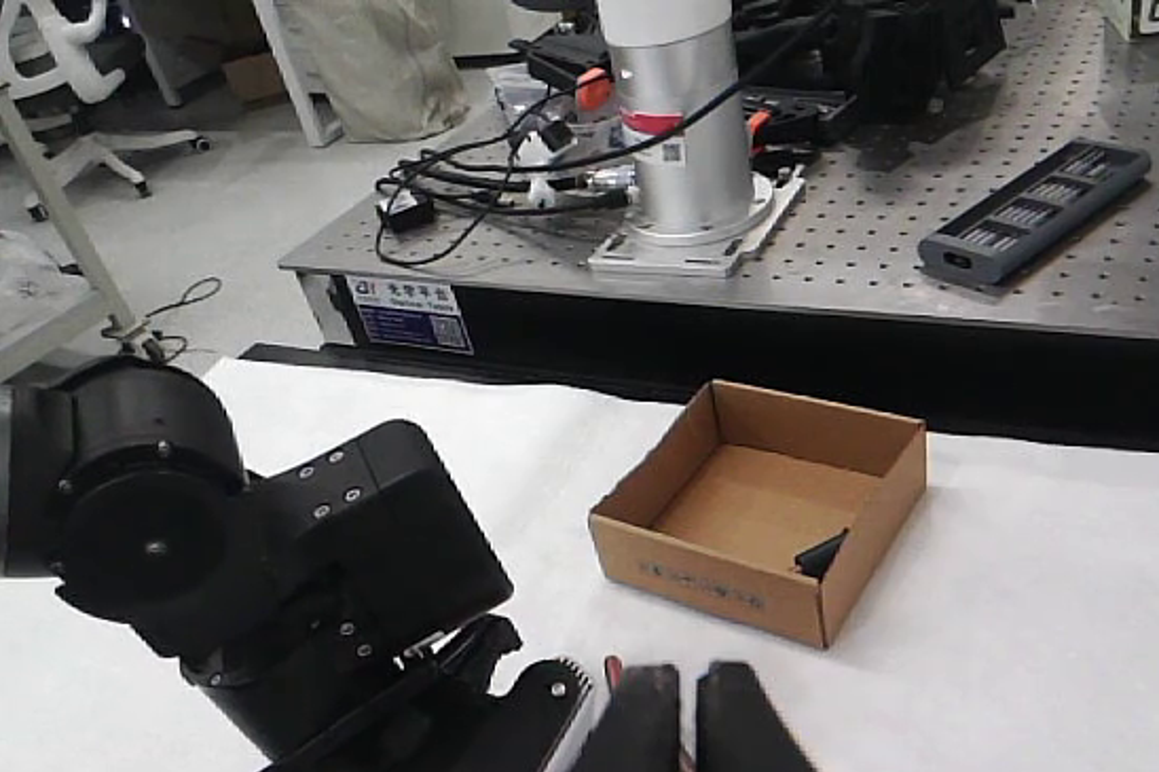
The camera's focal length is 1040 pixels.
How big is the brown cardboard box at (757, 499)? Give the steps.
Real span ~ 15.8 cm
Edges: (640, 463), (892, 542)
Span in the image = sqrt((892 - 640)**2 + (542 - 463)**2) = 264 px
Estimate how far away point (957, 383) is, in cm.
70.4
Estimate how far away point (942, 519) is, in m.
0.612
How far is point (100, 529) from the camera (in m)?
0.283
